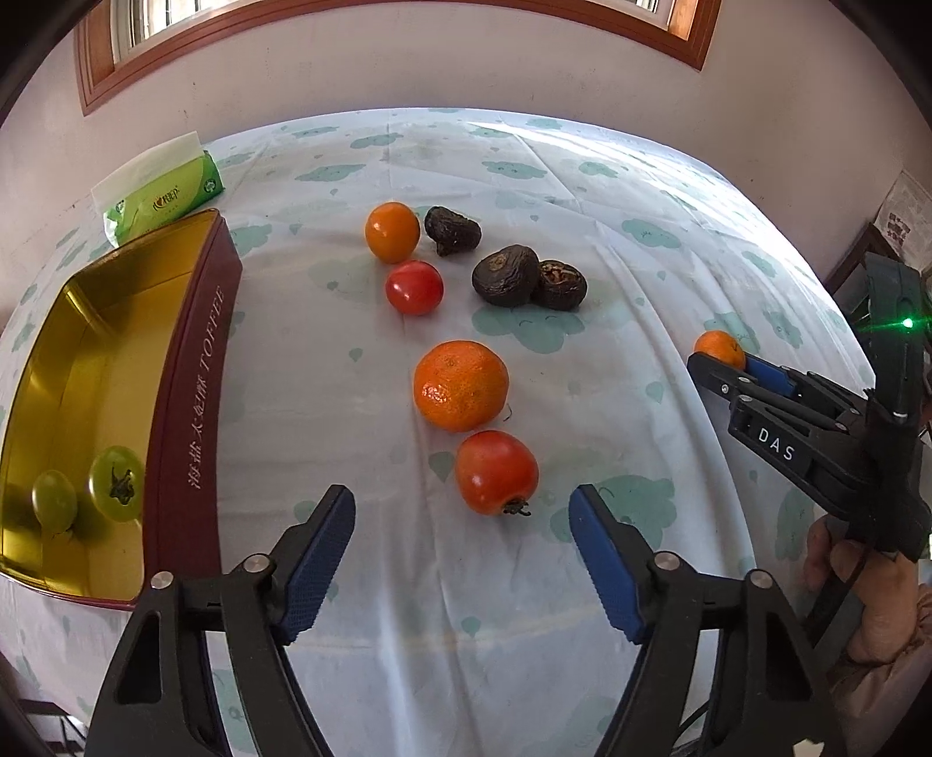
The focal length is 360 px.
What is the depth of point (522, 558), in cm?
13.7
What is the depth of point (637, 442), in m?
0.168
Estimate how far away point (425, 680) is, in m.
0.106
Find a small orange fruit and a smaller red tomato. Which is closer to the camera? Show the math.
Small orange fruit: at (461, 379), depth ~ 14.2 cm
Smaller red tomato: at (415, 285), depth ~ 17.8 cm
Compare the depths: 14.2 < 17.8
Answer: small orange fruit
